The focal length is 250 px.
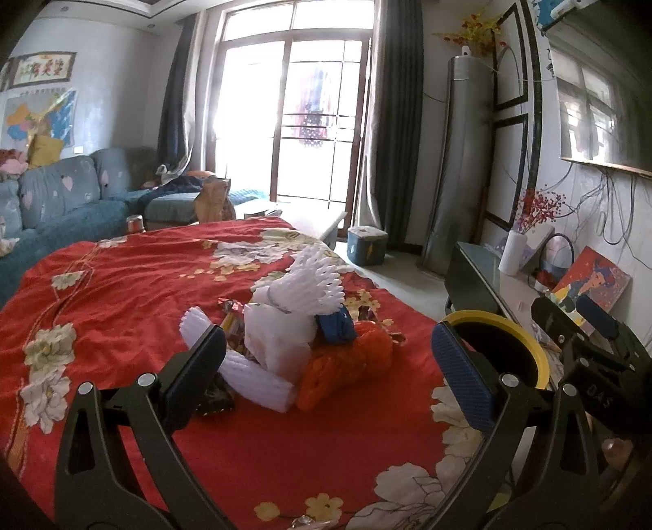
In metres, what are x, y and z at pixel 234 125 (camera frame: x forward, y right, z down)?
(2.299, -0.981, -1.444)

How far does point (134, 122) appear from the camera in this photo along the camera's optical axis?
6.630 ft

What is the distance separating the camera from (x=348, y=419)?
0.200 meters

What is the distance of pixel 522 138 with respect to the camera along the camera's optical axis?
1.091 metres

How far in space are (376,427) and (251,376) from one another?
0.124m

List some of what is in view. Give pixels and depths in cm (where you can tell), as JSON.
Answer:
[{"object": "red flowered cloth", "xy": [135, 310], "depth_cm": 29.3}, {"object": "blue scrap", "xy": [336, 324], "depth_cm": 22.8}, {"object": "orange net bag", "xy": [351, 363]}]

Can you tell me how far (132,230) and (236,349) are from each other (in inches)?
28.52

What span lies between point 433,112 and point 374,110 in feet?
1.693

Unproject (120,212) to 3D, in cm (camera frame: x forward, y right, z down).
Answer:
(148.3, -163.9, -37.6)

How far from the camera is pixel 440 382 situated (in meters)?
0.237

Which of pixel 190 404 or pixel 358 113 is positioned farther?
pixel 358 113

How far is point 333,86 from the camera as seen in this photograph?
2020 millimetres

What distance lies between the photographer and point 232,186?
212.4 centimetres

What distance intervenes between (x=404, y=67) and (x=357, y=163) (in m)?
1.011

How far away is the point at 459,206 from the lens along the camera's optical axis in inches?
64.87

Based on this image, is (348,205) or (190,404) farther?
(348,205)

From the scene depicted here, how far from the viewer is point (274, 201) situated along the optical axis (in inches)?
97.76

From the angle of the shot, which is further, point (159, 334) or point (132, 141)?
point (132, 141)
